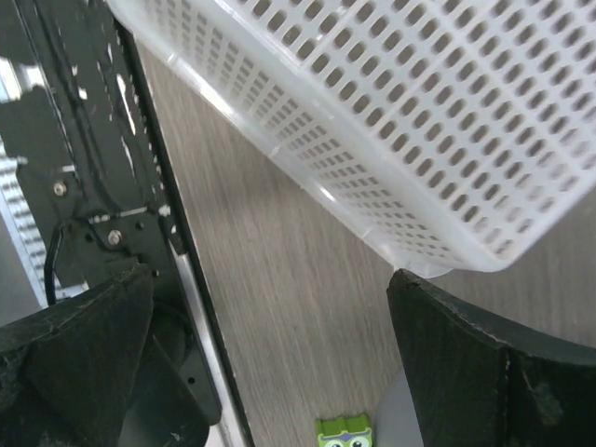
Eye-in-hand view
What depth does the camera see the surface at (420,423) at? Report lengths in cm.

Somewhere near 11.9 centimeters.

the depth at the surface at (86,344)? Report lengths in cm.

9.5 centimeters, roughly.

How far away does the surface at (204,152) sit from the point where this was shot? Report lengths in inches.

That's 11.8 inches.

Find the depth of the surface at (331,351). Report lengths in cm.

Around 35.0 centimeters.

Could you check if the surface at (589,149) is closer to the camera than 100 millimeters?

no

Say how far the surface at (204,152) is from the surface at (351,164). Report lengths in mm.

They're about 123 millimeters apart.

